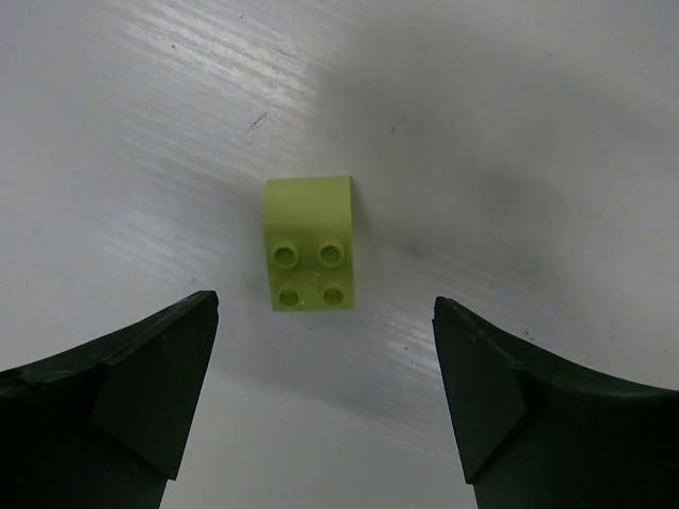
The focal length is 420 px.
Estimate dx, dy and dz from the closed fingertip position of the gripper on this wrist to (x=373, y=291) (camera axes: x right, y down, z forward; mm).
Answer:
(21, -3, 26)

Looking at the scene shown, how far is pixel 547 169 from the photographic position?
156 millimetres

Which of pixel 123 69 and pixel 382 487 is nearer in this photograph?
pixel 123 69

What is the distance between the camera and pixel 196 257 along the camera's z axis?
17.3 cm

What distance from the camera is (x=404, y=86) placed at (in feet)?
0.485

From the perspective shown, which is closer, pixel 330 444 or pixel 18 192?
pixel 18 192

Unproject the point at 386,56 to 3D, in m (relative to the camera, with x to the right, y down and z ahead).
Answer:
(0.016, -0.070, 0.145)

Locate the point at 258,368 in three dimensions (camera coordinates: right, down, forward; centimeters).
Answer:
(-3.7, 5.1, 19.1)

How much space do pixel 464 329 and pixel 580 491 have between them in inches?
2.05

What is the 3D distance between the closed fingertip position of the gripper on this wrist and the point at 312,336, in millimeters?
40

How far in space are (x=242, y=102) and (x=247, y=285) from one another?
0.240 feet

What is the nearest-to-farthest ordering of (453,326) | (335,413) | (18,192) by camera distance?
(453,326), (18,192), (335,413)

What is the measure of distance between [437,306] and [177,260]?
10.7cm

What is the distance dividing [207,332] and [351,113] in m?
0.092

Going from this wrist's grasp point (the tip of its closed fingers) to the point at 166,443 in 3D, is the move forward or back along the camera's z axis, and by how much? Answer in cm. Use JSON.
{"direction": "back", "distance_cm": 4.1}

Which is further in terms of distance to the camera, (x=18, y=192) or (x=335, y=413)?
(x=335, y=413)

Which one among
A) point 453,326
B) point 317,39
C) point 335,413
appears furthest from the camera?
point 335,413

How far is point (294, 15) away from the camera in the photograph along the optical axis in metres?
0.141

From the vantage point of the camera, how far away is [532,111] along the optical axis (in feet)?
0.490

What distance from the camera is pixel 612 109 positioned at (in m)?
0.148

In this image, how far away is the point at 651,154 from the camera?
153 mm

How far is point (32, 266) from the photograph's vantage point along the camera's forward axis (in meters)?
0.176

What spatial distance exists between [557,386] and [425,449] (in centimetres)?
15.5

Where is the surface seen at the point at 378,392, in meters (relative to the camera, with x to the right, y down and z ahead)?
(0.018, 0.063, 0.194)

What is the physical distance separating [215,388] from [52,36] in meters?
0.155

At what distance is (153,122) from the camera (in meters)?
0.154

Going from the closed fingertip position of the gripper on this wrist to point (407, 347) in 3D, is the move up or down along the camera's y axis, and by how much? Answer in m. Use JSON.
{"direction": "down", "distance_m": 0.023}
